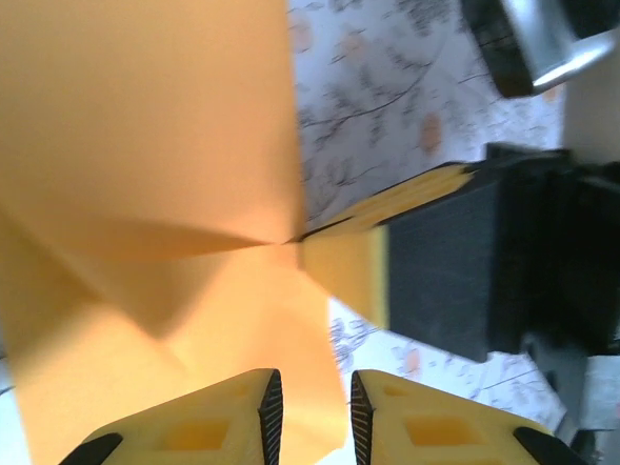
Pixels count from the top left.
dist the dark hardware at [538, 39] to pixel [543, 16] (centimetres): 0.6
pixel [102, 405] depth value (centimetres): 11.3
the dark hardware at [538, 39] distance from viewpoint (centimetres): 11.3
pixel [179, 217]–pixel [405, 329] distance (centimetres): 7.9
pixel [61, 349] distance from viewpoint (centimetres): 10.6
